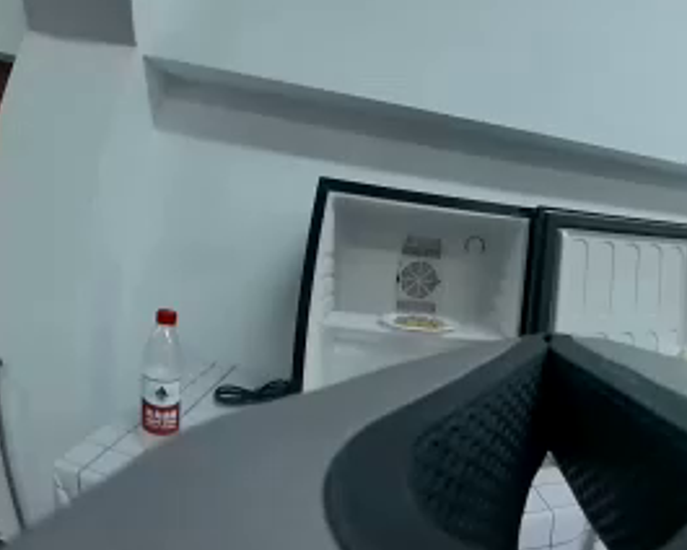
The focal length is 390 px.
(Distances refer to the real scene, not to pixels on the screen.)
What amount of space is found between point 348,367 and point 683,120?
1.195 metres

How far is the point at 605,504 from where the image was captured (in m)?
0.081

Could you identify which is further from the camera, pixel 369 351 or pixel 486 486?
pixel 369 351

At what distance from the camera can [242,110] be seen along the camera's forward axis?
107.3 cm

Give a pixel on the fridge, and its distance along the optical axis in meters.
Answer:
[416, 268], 0.902 meters

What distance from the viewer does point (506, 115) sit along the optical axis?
87.0cm

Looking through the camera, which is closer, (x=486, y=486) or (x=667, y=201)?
(x=486, y=486)

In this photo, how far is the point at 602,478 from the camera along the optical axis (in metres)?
0.081

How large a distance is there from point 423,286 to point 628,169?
2.514 feet

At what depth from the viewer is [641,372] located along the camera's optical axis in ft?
0.235

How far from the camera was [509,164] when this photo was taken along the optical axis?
1.018m

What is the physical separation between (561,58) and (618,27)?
268mm

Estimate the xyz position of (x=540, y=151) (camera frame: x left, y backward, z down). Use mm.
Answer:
(-554, -1003, -346)

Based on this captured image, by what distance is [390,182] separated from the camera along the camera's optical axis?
1053mm

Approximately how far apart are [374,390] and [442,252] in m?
0.831

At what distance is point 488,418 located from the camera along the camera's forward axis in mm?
84

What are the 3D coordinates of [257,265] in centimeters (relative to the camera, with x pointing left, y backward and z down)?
(21.7, -109.7, -2.0)

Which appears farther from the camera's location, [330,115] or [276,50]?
[330,115]
